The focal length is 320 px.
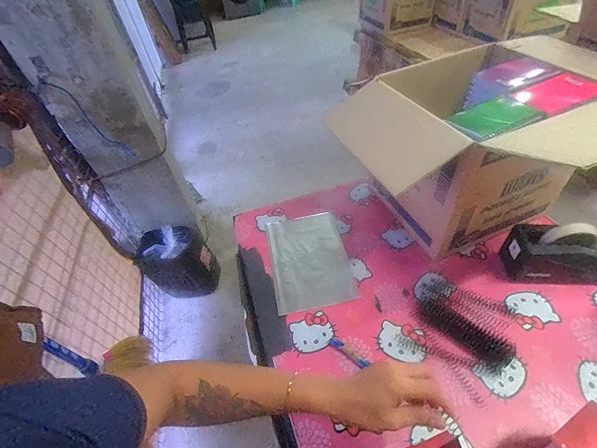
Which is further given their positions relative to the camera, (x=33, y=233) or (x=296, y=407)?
(x=33, y=233)

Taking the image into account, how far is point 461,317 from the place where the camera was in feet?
1.97

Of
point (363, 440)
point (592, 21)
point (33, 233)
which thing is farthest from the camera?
point (33, 233)

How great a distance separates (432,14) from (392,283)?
7.819 feet

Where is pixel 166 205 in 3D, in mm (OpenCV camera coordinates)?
(-699, -95, 1672)

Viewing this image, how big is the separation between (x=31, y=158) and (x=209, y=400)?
106.7 centimetres

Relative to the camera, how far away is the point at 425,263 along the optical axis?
0.68 m

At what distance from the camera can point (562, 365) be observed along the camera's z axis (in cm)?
52.5

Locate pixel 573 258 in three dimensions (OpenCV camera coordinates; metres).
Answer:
(0.515, 0.064, 0.593)

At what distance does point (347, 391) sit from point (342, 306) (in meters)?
0.26

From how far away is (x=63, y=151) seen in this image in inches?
52.49

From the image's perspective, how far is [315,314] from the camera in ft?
2.08

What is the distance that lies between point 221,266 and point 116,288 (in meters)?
0.61

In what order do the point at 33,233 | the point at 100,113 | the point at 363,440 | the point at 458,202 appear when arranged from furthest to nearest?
1. the point at 100,113
2. the point at 33,233
3. the point at 458,202
4. the point at 363,440

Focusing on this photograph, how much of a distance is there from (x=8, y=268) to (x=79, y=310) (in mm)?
293

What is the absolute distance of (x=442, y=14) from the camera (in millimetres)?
2209

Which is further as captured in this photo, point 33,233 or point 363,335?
point 33,233

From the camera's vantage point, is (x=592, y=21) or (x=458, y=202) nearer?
(x=458, y=202)

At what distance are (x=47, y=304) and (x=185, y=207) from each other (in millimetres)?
867

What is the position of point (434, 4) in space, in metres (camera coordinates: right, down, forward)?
(0.960, -1.542, 2.228)

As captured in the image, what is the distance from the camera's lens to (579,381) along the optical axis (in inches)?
19.97

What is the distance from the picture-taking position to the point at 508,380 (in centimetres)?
51.6

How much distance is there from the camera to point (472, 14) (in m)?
2.05
